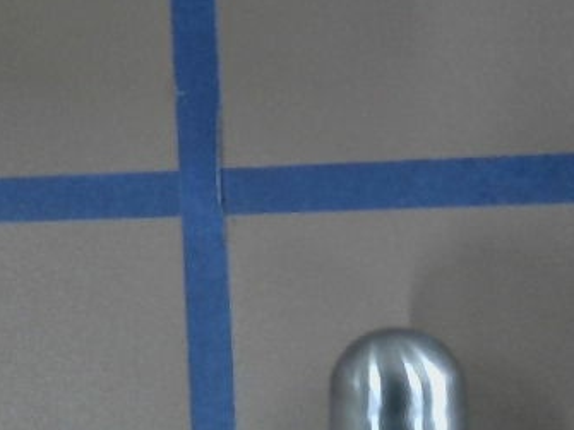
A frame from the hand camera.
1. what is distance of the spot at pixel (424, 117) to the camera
16.1 cm
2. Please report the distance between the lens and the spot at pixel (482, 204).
15.9 cm
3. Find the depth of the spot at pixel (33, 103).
18.0 cm
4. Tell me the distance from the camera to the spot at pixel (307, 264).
16.7 cm
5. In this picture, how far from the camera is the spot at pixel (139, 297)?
17.5 cm
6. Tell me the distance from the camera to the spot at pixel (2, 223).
18.2 cm
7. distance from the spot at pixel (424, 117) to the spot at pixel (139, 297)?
7.2 cm
